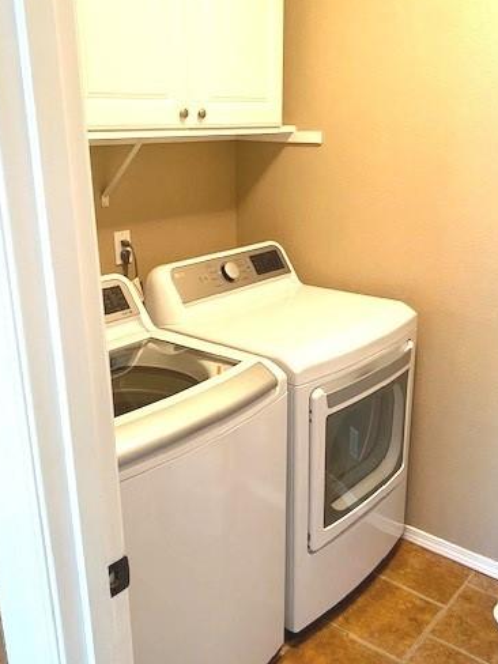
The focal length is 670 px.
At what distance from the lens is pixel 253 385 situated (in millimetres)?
1559

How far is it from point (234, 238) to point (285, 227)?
260 mm

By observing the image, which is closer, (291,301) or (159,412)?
(159,412)

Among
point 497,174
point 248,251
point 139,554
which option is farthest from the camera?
point 248,251

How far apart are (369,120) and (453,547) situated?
1501 millimetres

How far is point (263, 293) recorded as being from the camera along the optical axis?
2279mm

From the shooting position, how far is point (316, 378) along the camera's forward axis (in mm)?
1730

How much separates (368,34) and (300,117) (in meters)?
0.36

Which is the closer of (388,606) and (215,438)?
(215,438)

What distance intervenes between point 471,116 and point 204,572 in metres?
1.48

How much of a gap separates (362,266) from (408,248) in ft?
0.63

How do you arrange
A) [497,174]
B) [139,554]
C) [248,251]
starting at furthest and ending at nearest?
[248,251] → [497,174] → [139,554]

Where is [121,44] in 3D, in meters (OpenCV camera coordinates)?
(-0.31, -0.70, 1.68)

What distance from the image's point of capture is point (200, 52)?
1882 mm

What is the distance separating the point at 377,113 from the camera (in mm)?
2157

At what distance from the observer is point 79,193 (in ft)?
2.27

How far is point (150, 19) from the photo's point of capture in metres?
1.72

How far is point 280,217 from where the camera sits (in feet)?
8.21

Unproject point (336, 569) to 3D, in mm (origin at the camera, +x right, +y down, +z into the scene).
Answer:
(268, 726, 2003)

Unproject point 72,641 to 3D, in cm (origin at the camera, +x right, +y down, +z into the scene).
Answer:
(-21, 37, 79)

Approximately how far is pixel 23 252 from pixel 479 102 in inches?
65.9

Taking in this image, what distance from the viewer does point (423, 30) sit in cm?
200

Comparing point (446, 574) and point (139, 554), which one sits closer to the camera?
point (139, 554)
